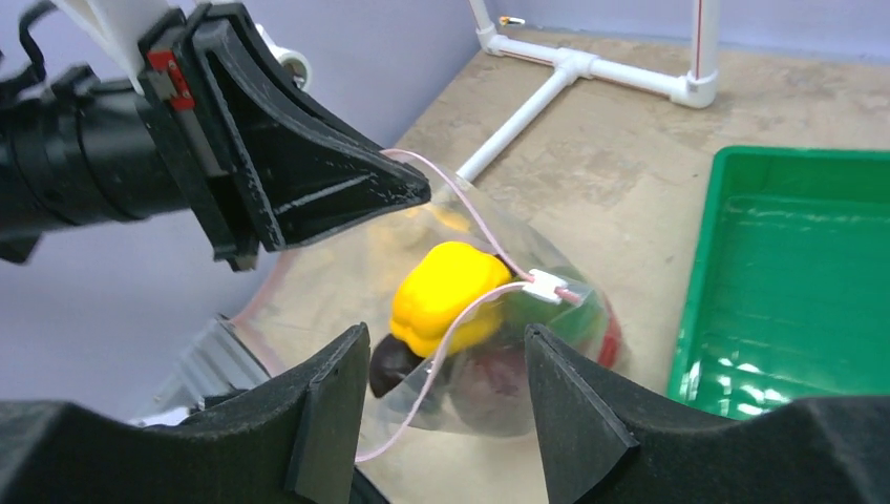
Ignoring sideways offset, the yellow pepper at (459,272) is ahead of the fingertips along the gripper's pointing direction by 12.3 centimeters.
